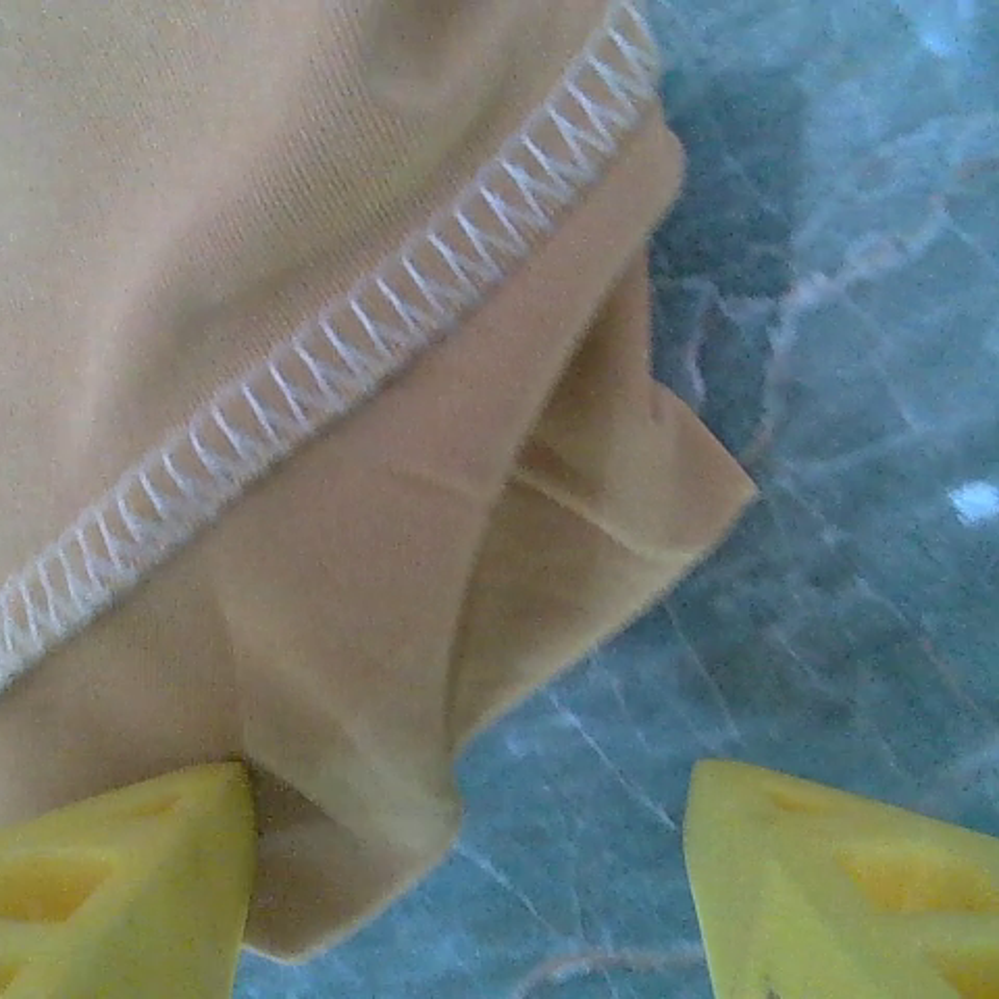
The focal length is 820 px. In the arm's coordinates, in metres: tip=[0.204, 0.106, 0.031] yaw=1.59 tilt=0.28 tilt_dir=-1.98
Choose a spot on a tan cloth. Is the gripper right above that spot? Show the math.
Tan cloth: pixel (71, 213)
Where the gripper would land: (471, 794)
Error right in the image ≈ -0.048 m
Error up in the image ≈ 0.064 m
Image right, in the arm's axes = (cos(yaw), sin(yaw)) = (cos(1.59), sin(1.59)) = (-0.019, 1.000)
Image up, in the arm's axes = (-sin(yaw), cos(yaw)) = (-1.000, -0.019)
Move = error right × image right + error up × image up = -0.048 × (-0.019, 1.000) + 0.064 × (-1.000, -0.019) = (-0.063, -0.049) m
Goal = tip + move = (0.204, 0.106) + (-0.063, -0.049) = (0.141, 0.057) m
Distance to move = √((-0.063)² + (-0.049)²) = 0.080 m
Lined up (within 0.02 m)? 0.080 ≥ 0.02, so no
